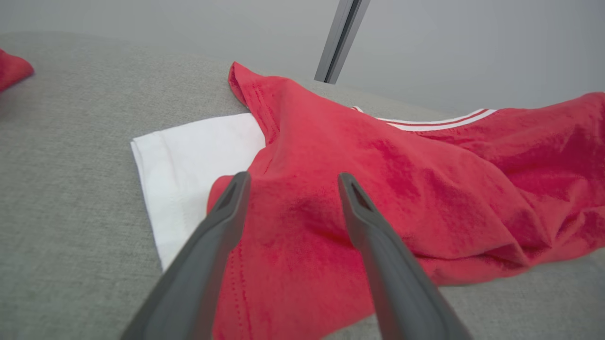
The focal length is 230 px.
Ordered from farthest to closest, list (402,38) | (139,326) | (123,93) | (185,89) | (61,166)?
1. (402,38)
2. (185,89)
3. (123,93)
4. (61,166)
5. (139,326)

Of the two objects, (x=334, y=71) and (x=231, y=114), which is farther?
(x=334, y=71)

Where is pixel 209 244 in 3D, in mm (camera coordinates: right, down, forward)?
(-28, 25, 70)

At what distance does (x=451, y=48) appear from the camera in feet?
1.904

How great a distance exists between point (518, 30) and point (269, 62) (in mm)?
629

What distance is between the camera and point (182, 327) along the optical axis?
2.02 inches

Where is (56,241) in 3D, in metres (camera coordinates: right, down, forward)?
(-0.129, 0.041, 0.114)

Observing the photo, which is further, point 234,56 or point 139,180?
point 234,56

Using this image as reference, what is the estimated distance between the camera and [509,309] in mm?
151

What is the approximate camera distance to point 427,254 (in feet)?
0.459

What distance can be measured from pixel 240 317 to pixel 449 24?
70.9 centimetres

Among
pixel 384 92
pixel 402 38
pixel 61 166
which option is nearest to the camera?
pixel 61 166

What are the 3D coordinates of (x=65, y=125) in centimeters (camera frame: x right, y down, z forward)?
(-17.8, -2.9, 16.7)

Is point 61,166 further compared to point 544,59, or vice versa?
point 544,59

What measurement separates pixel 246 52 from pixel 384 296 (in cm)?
63.3

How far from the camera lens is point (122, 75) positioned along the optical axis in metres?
0.232

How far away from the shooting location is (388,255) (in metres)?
0.066

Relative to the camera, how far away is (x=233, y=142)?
0.602 ft

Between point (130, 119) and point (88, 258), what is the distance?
0.116 metres

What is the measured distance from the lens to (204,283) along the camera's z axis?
6.1cm

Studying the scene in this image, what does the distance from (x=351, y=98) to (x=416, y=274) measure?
281mm

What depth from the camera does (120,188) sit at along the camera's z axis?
14.3cm

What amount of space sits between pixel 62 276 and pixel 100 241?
0.84 inches
